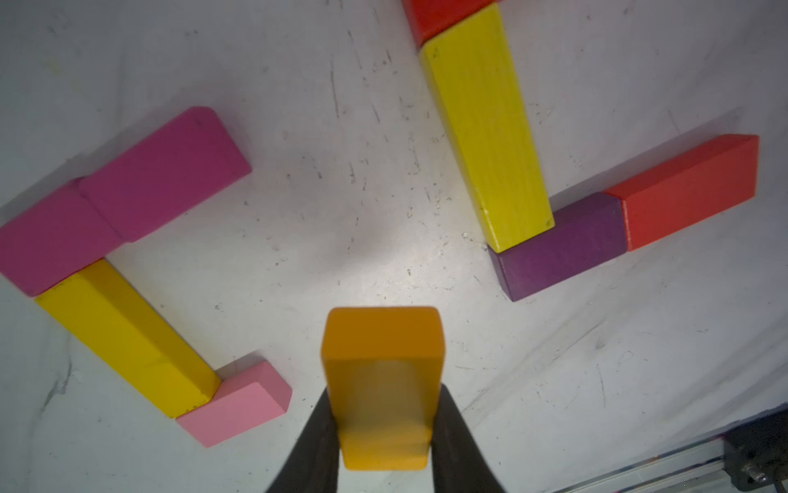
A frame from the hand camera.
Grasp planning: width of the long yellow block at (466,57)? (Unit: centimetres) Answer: 3.0
